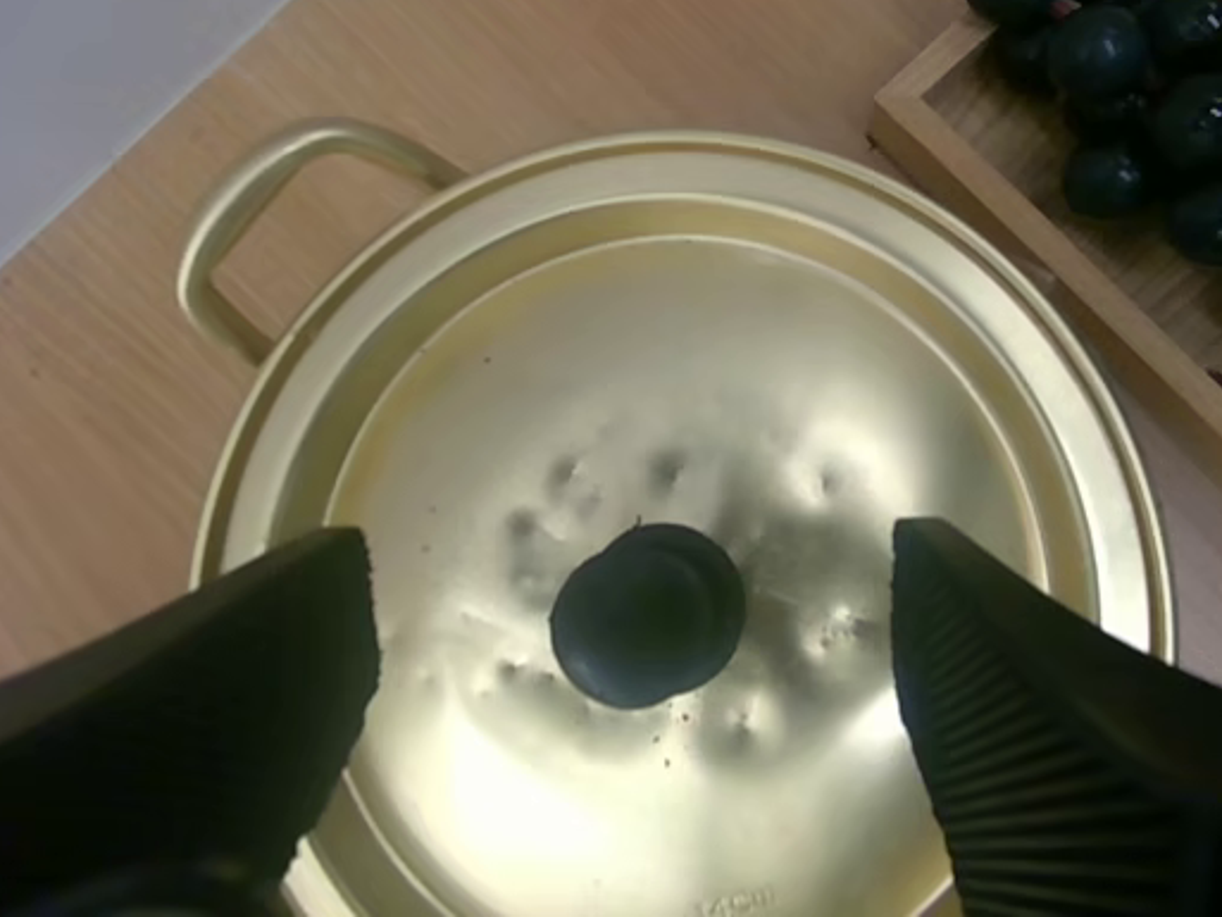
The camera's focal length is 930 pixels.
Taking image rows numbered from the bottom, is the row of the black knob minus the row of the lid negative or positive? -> negative
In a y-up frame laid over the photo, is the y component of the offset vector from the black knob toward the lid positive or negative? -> positive
